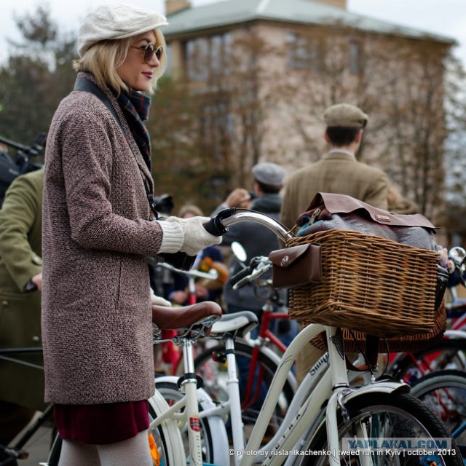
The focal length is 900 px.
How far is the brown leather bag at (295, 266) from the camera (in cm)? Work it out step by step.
Edges: (268, 259), (321, 259)
Physical span: about 19.1 cm
Span in pixels = 321 - 268 = 53 px
Depth = focal length * physical span / span in pixels = 900 * 19.1 / 53 = 324.3 cm
